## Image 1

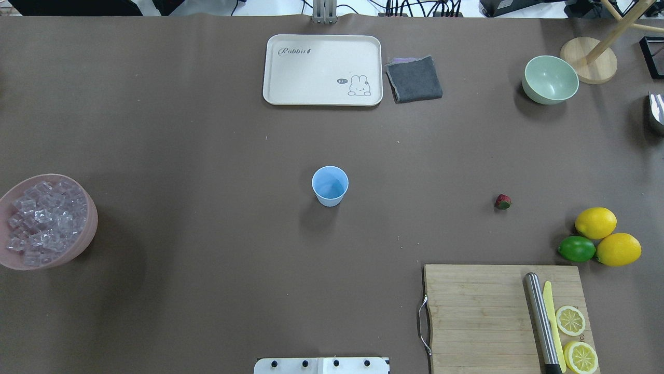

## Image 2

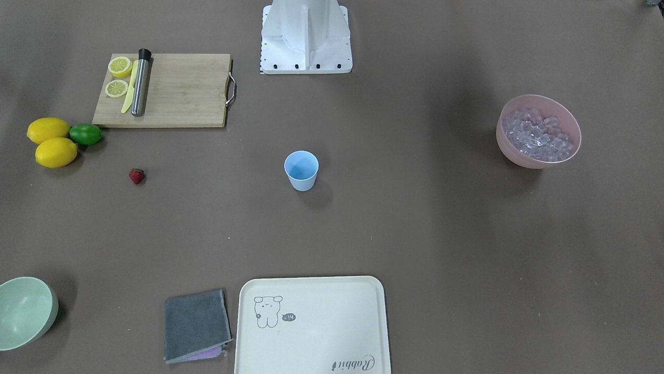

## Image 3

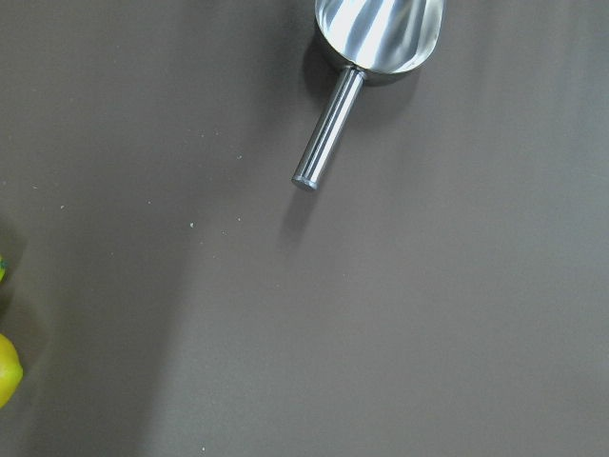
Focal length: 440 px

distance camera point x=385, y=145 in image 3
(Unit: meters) 0.365 m
